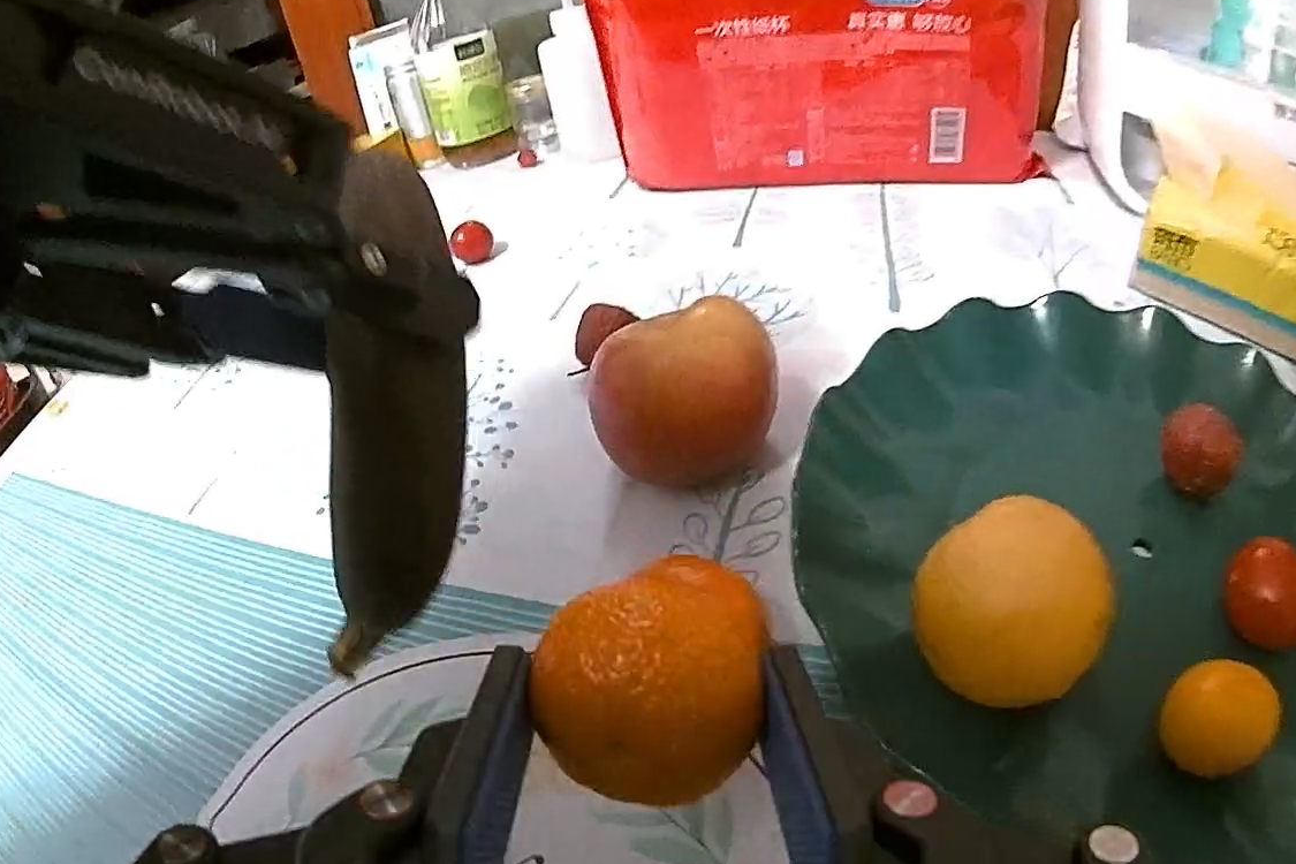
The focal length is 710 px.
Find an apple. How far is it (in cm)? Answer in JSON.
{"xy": [686, 392], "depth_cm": 21.7}
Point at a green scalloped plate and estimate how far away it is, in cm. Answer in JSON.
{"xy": [1046, 366], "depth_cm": 25.0}
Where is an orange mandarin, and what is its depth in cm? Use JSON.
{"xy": [651, 680], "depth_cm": 10.5}
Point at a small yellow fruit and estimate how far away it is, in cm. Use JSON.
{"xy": [1219, 718], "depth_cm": 12.4}
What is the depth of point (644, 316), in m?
0.341
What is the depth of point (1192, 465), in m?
0.185
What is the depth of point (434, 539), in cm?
15.3
